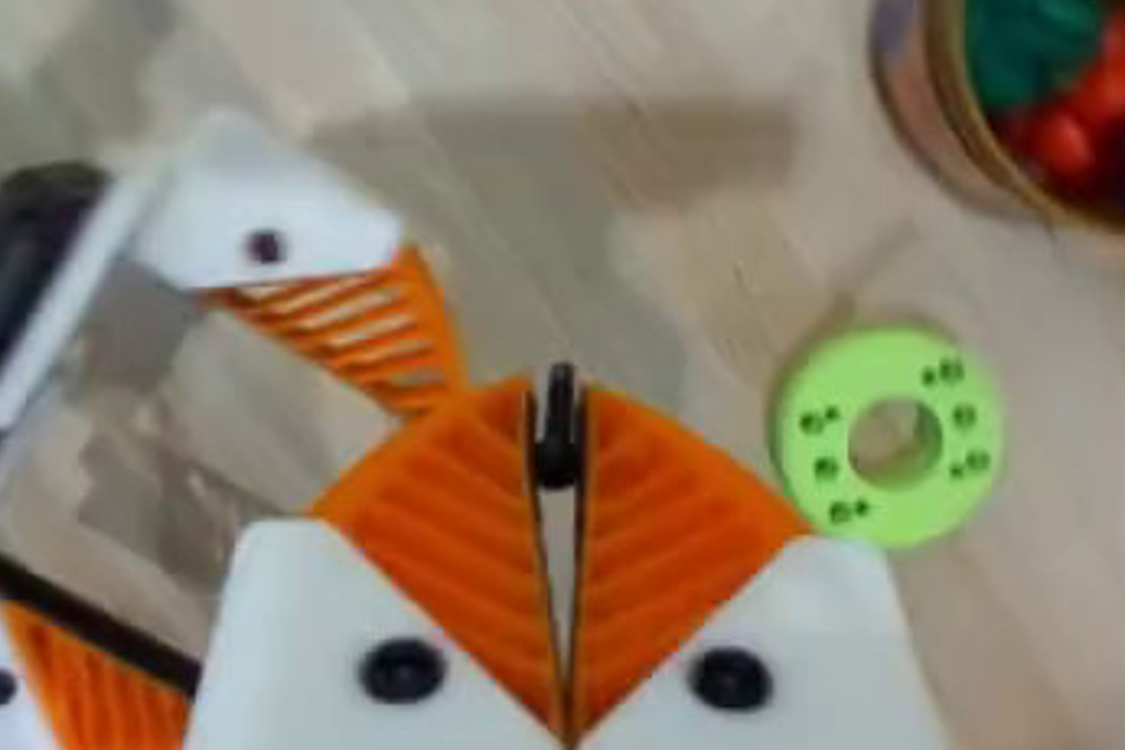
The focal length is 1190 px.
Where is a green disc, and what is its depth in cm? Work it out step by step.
Pixel: (895, 507)
Edges: (771, 438), (1002, 438)
Size in the image = 1002 − 771 = 231 px
True size ≈ 9.1 cm
Depth = focal length × true size ÷ size in the image = 1190 × 9.1 ÷ 231 = 46.9 cm
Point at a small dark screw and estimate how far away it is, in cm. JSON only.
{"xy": [402, 666], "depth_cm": 14.1}
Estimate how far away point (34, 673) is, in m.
0.294
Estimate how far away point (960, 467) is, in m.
0.466
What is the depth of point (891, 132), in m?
0.459
